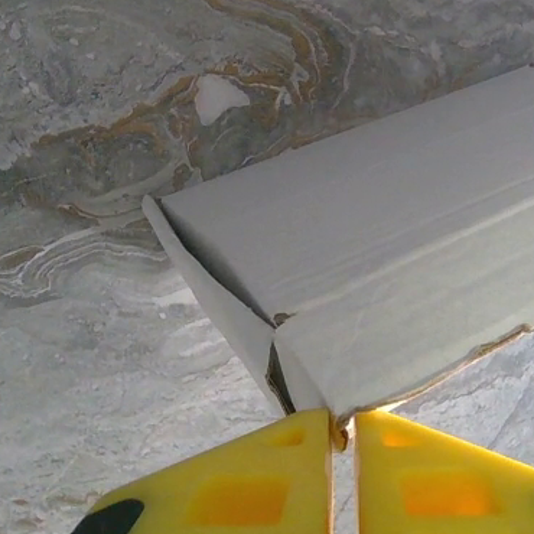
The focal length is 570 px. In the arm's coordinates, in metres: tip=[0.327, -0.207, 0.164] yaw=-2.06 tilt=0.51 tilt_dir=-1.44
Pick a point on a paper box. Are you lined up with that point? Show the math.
Paper box: pixel (469, 228)
Going straight down, the gripper lands at: (300, 396)
Offset right in the image ≈ 0.043 m
Offset up in the image ≈ 0.028 m
Image right, in the arm's axes = (cos(yaw), sin(yaw)) = (cos(-2.06), sin(-2.06)) = (-0.470, -0.883)
Image up, in the arm's axes = (-sin(yaw), cos(yaw)) = (0.883, -0.470)
Move = offset right × image right + offset up × image up = 0.043 × (-0.470, -0.883) + 0.028 × (0.883, -0.470) = (0.005, -0.051) m
Goal = tip + move = (0.327, -0.207) + (0.005, -0.051) = (0.332, -0.258) m
Length of the move = √(0.005² + (-0.051)²) = 0.051 m
Lined up (within 0.02 m)? 0.051 ≥ 0.02, so no
